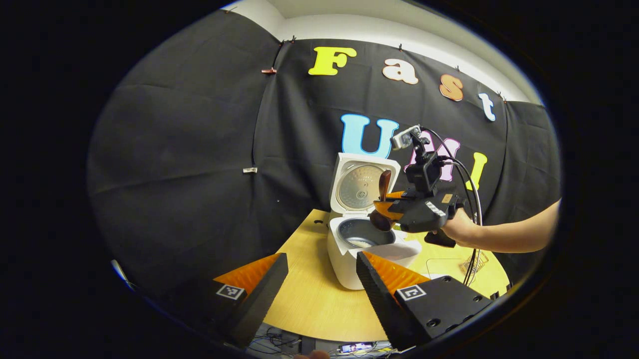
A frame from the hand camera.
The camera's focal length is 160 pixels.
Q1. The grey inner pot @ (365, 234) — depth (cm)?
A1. It's roughly 57 centimeters from the lens.

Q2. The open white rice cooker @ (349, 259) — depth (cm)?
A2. It's roughly 34 centimeters from the lens.

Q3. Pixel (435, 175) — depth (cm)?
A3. It's roughly 24 centimeters from the lens.

